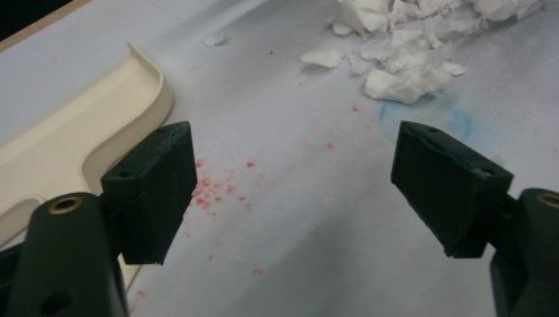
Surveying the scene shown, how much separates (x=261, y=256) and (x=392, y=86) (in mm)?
116

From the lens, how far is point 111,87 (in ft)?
0.744

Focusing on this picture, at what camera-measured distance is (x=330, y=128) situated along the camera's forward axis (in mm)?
162

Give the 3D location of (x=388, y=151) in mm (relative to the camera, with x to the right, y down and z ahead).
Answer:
(56, -4, 146)

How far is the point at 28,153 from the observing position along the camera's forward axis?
204 mm

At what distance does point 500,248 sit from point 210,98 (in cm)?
17.5

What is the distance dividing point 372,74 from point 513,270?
0.130m

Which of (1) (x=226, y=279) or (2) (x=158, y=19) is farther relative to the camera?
(2) (x=158, y=19)

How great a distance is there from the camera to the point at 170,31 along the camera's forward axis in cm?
26.0

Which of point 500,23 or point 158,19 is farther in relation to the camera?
point 158,19

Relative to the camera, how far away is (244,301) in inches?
4.76

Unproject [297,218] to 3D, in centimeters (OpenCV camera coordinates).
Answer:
(0.9, 2.9, 13.7)

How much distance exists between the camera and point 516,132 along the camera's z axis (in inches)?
5.42

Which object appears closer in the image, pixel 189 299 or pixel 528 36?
pixel 189 299

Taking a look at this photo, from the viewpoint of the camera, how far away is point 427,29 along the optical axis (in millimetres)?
186

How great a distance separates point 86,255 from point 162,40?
0.243 m

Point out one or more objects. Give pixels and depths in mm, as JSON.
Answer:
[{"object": "dustpan", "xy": [71, 141], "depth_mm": 201}, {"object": "faint blue stain", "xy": [455, 122], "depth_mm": 147}, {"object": "scraps", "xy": [401, 62], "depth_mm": 166}]

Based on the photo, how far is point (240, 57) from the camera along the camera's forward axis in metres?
0.215
